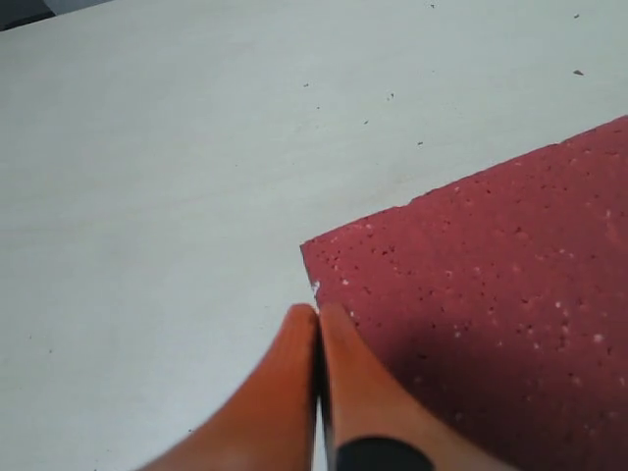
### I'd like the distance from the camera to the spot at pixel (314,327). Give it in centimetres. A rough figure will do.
Around 10 cm.

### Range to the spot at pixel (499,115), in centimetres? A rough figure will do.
Around 24 cm.

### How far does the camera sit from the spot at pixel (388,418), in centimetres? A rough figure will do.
Around 7 cm.

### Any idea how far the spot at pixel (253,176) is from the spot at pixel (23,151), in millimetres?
Around 167 mm.

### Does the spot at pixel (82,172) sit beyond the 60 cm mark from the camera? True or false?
False.

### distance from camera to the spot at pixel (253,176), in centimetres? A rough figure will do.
Around 26 cm.

